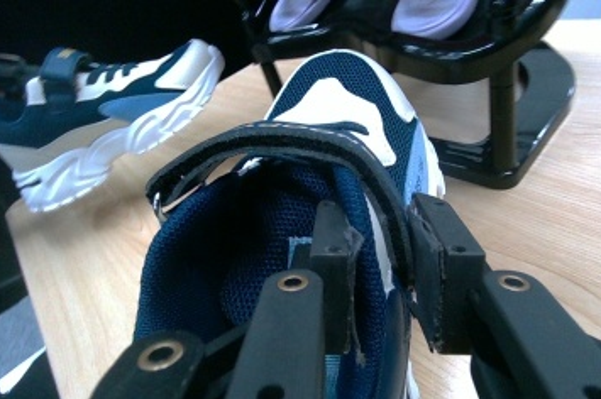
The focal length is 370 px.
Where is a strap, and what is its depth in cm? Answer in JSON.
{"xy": [65, 61], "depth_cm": 28.3}
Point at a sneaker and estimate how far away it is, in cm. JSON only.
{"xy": [102, 110], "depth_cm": 30.5}
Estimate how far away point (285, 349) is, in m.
0.054
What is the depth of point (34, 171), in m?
0.320
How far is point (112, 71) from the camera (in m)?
0.311
